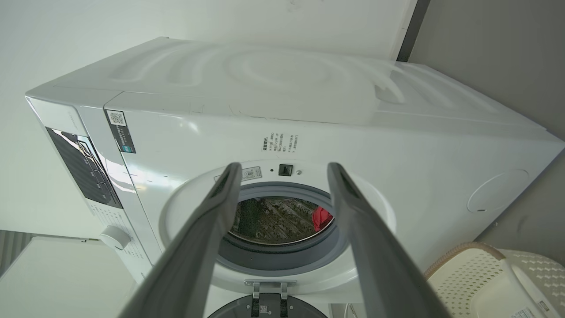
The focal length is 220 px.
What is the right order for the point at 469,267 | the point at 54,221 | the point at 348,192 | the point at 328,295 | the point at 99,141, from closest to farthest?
the point at 348,192
the point at 99,141
the point at 469,267
the point at 328,295
the point at 54,221

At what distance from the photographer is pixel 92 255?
4.382ft

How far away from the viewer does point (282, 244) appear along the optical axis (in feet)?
2.109

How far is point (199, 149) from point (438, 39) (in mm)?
791

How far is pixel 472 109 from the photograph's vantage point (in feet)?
1.318

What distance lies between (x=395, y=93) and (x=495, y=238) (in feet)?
1.289

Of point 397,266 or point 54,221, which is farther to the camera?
point 54,221

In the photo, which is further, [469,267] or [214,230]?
[469,267]

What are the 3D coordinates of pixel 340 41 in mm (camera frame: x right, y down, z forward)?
(216, -413, 776)

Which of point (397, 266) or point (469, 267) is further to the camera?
point (469, 267)

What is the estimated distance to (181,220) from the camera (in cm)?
42.4

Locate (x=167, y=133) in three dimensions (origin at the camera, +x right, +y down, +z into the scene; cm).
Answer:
(-15.1, -3.1, 29.1)

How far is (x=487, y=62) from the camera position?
50.0 cm

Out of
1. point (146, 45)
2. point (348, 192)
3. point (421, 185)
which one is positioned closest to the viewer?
point (348, 192)

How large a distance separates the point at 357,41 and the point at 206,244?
0.885 m

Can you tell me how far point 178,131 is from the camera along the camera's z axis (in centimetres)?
29.0

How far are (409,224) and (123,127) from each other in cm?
51.5

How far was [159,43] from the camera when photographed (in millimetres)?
567

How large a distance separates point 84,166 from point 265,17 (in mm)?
670

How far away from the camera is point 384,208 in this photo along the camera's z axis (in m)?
0.411

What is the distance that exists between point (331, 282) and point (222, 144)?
51.2cm

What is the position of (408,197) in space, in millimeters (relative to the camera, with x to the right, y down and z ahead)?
(225, 72, 379)

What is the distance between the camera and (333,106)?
339 millimetres
